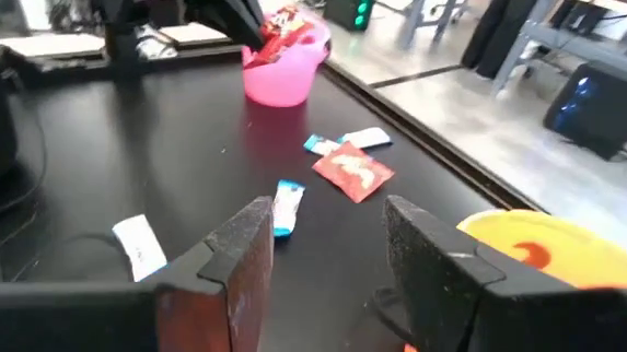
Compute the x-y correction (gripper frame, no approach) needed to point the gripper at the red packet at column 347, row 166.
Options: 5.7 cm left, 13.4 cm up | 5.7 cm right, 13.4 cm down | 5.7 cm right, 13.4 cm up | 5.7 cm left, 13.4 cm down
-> 5.7 cm right, 13.4 cm down
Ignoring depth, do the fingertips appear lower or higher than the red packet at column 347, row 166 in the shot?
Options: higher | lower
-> lower
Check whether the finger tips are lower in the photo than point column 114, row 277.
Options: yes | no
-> no
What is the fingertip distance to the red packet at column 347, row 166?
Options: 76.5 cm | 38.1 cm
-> 38.1 cm
